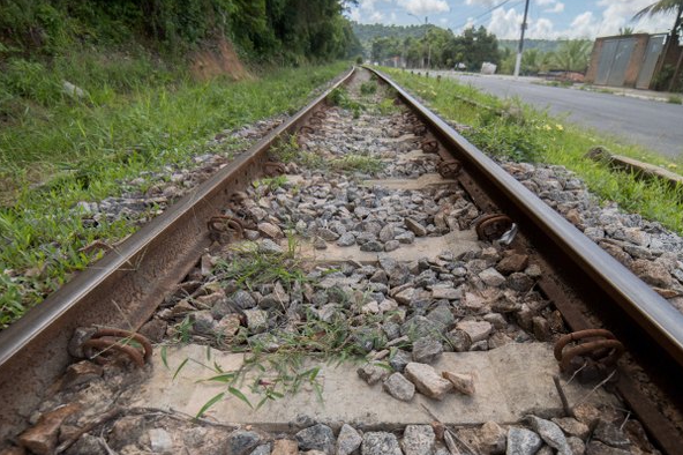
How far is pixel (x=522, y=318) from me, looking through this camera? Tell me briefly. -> Along the camera's viewing axis, pixel (x=522, y=318) is 97.3 cm out.
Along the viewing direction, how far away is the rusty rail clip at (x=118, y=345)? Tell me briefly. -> The rusty rail clip at (x=118, y=345) lies at roughly 87.8 cm from the camera.
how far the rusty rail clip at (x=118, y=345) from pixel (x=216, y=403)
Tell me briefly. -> Between the rusty rail clip at (x=118, y=345) and pixel (x=216, y=403), the distance is 20.2 cm.
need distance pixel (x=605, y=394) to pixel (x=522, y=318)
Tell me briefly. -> The 3D distance between pixel (x=605, y=394) and pixel (x=522, y=318) comes to 19.3 cm.
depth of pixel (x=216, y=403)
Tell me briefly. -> From the viewpoint of this photo, pixel (x=216, y=403) is 86.7 cm away.
